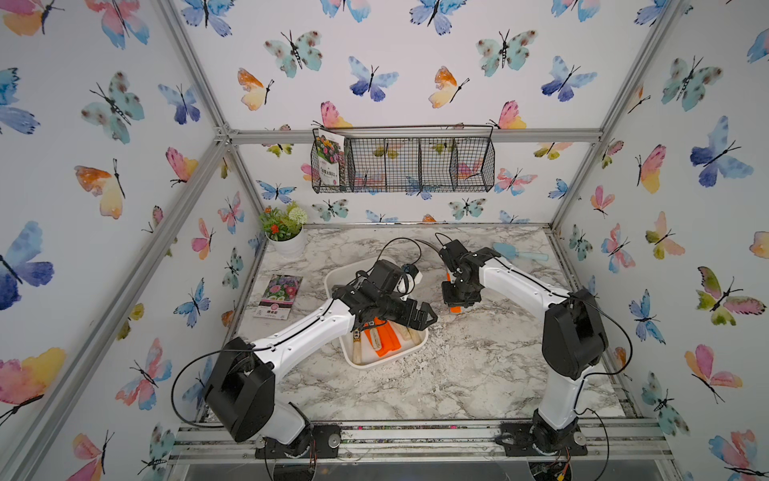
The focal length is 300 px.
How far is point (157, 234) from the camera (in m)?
0.67
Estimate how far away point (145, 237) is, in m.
0.67
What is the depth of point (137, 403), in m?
0.66
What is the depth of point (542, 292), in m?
0.55
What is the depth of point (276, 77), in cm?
84.1
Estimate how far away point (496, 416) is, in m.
0.80
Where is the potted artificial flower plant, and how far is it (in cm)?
(284, 231), 102.2 cm
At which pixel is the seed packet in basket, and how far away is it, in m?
(331, 147), 0.887 m
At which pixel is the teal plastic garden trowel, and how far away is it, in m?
(510, 251), 1.149 m
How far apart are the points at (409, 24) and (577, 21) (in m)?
0.41
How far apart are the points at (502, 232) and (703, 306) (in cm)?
64.1
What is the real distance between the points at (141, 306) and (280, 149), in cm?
60.2
